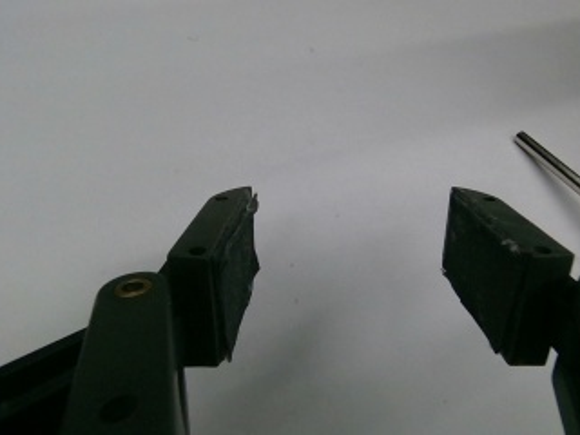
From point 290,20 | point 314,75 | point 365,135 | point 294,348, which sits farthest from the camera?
point 290,20

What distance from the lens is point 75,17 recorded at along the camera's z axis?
215 mm

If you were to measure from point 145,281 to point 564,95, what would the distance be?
0.239 meters

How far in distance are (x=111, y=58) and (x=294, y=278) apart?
0.476ft

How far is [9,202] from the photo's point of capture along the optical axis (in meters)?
0.150

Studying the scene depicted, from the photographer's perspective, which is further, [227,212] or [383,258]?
[383,258]

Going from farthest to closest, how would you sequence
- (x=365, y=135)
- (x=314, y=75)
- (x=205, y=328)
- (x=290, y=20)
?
1. (x=290, y=20)
2. (x=314, y=75)
3. (x=365, y=135)
4. (x=205, y=328)

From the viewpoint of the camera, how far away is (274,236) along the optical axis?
0.484 ft

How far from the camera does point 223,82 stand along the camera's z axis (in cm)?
19.4

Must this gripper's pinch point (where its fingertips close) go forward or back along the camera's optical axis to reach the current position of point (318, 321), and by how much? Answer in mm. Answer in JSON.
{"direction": "forward", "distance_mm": 20}

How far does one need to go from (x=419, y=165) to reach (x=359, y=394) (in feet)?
0.331

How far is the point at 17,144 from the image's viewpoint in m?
0.165

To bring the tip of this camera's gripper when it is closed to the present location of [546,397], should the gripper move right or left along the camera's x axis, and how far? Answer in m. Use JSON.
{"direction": "right", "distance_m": 0.063}

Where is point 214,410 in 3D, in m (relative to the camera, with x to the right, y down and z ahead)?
(-0.021, 0.055, 0.114)

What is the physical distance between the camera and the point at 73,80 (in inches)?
7.41

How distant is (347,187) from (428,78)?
0.093 m

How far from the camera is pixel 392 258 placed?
5.71 inches

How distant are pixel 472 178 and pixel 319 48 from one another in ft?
0.361

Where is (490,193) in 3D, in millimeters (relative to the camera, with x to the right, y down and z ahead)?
(88, -11, 166)

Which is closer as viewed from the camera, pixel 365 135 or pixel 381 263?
pixel 381 263

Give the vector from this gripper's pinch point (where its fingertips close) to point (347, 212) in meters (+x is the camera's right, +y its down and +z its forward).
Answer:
(0.003, -0.004, 0.045)

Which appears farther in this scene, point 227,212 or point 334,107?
point 334,107

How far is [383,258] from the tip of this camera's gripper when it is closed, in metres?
0.040

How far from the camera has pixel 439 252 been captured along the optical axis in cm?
14.7

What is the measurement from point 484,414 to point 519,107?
15.9 centimetres

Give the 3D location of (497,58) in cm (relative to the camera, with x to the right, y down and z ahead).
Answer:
(12.4, -9.5, 22.4)

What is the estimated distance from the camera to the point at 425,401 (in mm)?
118
